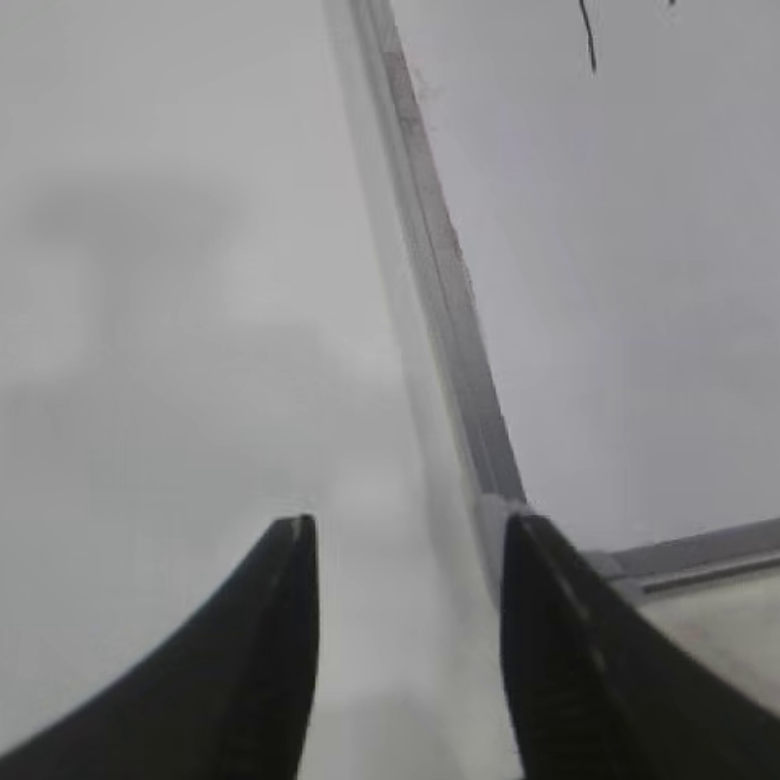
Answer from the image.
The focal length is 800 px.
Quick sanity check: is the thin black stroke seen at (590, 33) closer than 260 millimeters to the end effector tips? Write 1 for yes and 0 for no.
0
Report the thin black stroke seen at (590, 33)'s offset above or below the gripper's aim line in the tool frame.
up: 86 millimeters
